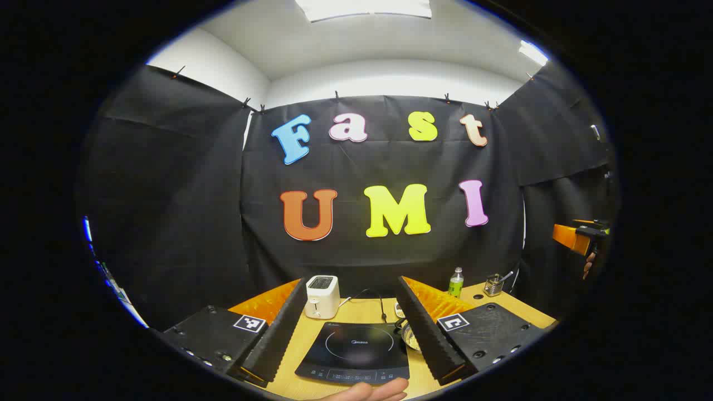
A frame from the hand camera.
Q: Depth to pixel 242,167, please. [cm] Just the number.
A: 89.8
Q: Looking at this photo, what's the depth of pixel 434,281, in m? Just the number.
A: 0.782
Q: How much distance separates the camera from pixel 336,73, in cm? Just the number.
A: 106.5
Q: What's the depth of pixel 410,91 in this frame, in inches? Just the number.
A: 37.7
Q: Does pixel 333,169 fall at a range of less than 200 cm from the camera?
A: Yes.
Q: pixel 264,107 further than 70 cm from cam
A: Yes.
